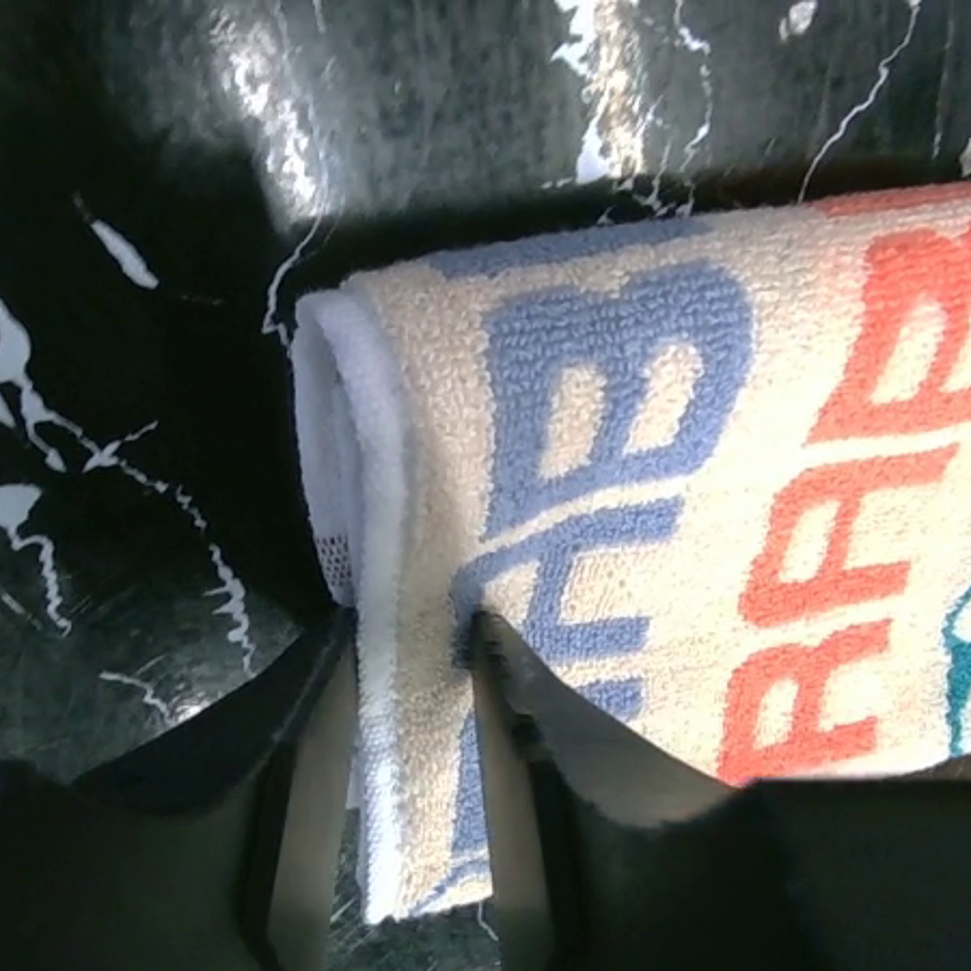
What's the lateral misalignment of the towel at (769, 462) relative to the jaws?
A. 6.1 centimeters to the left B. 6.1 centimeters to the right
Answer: B
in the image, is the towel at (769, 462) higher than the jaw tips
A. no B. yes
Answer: B
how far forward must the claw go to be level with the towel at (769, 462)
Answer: 1.9 centimeters.
